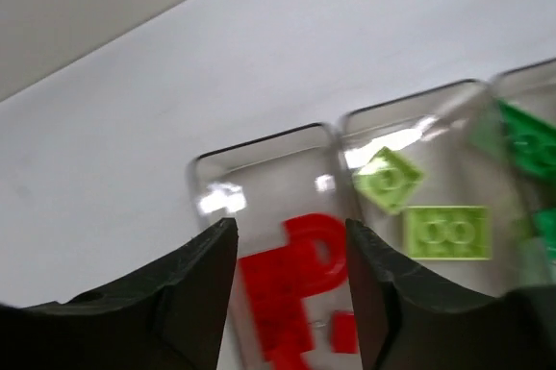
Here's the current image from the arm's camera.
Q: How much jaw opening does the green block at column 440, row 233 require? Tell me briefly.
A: Probably around 0.031 metres.
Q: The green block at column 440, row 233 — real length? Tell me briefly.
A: around 0.047 metres
